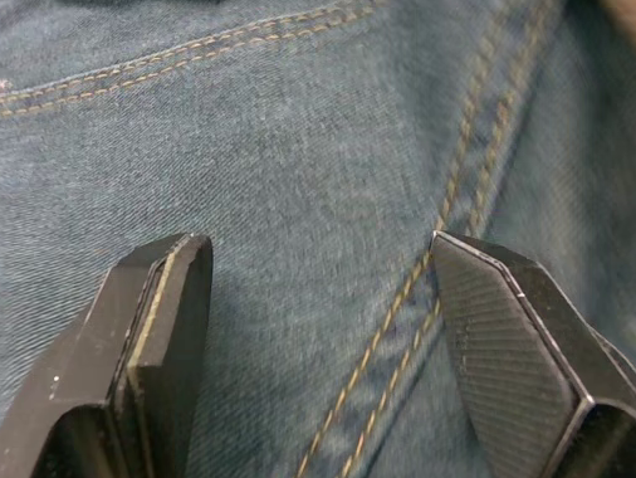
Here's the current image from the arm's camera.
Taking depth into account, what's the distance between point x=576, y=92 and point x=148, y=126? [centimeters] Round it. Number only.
10
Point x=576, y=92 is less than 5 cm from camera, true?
No
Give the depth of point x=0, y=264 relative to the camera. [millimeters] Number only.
103
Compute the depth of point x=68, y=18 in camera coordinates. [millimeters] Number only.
145
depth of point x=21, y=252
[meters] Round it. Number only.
0.10
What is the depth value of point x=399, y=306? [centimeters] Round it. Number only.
10
